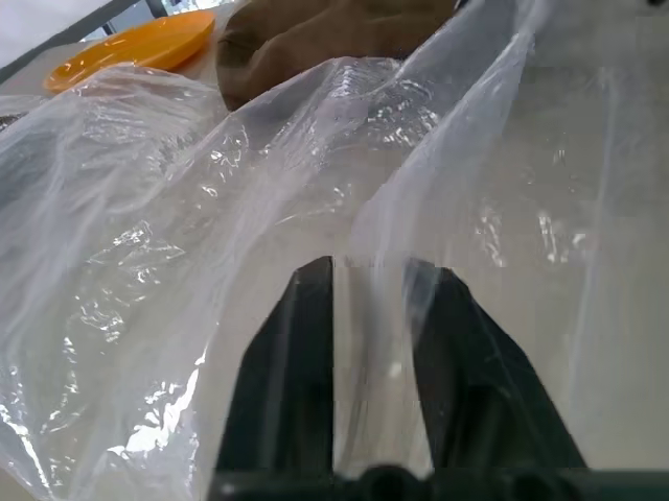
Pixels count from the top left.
Work out how much farther point (47, 470) lies from the camera than point (290, 327) does. Use mm. Leave out the unit.
43
How far back from the lens is point (419, 313)? Use mm. Leave out the unit.
80
Estimate the true distance between point (589, 460) and point (382, 41). Use mm. Leave out the unit.
212
Estimate the distance that separates point (290, 327) and point (304, 276). Use mm. Leave out the unit.
16
Looking at this photo, what's the depth of point (192, 50)? Use mm. Leave out the unit.
422
